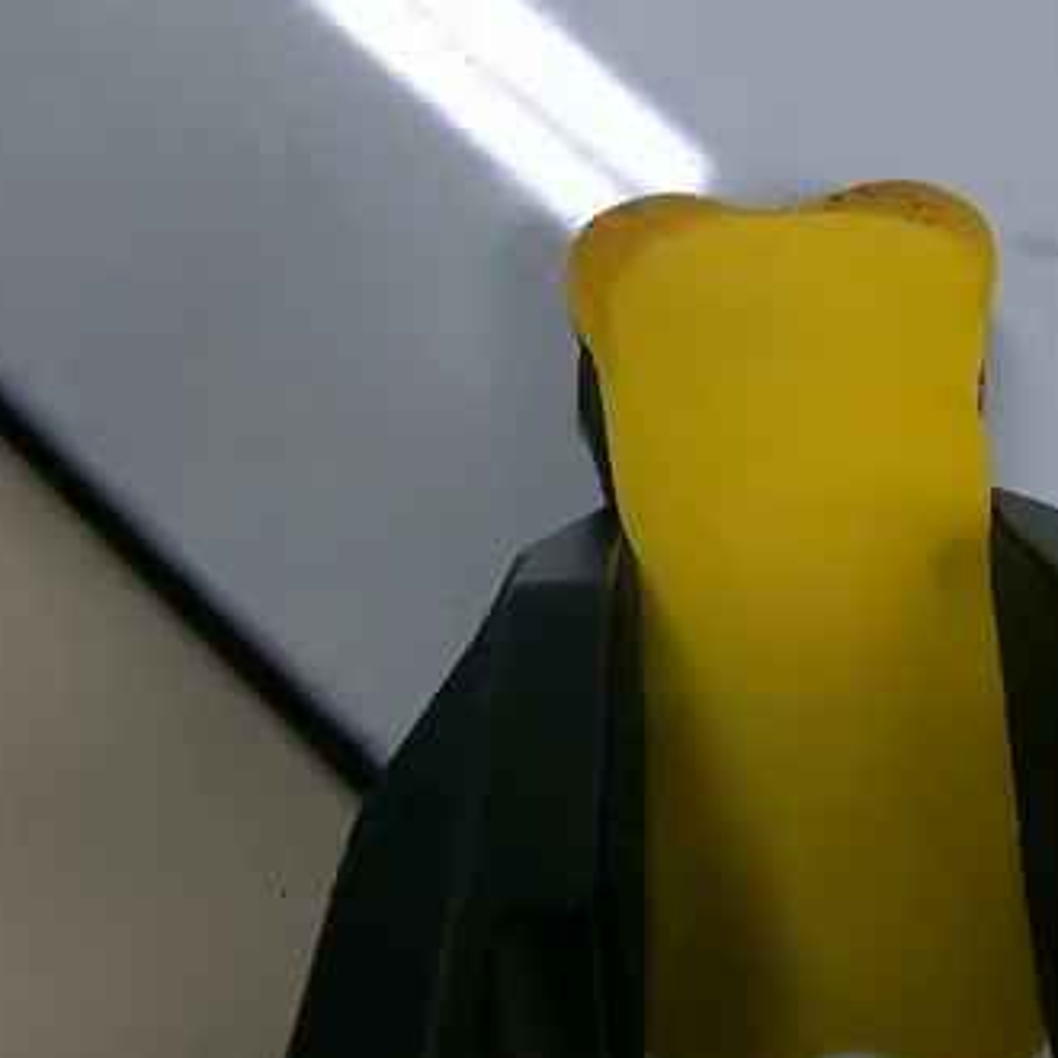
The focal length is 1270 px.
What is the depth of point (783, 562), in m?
0.09
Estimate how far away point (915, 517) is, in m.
0.09
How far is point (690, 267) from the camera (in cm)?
9.6
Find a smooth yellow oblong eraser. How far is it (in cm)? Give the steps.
Location: (793, 354)
Edge pixels: (777, 212), (829, 1053)
Size in the image = √((829 - 777)² + (1053 - 212)²) = 843 px
Real size ≈ 6.1 cm
Depth = focal length · real size / size in the image = 1270 · 6.1 / 843 = 9.2 cm
